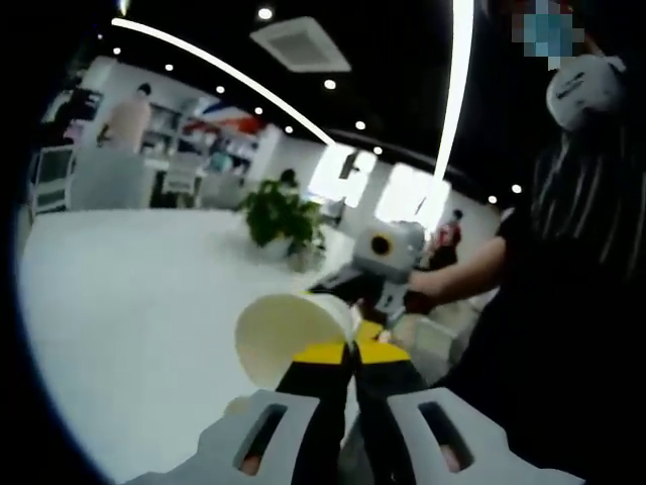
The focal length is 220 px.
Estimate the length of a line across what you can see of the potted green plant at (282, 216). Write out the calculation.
Physical size ~ 29.5 cm
Edge pixels: (248, 227), (317, 206)
Size in pixels = sqrt((317 - 248)**2 + (227 - 206)**2) = 72 px
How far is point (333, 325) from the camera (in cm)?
10.3
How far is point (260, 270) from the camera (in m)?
0.74
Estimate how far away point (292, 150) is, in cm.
600.6
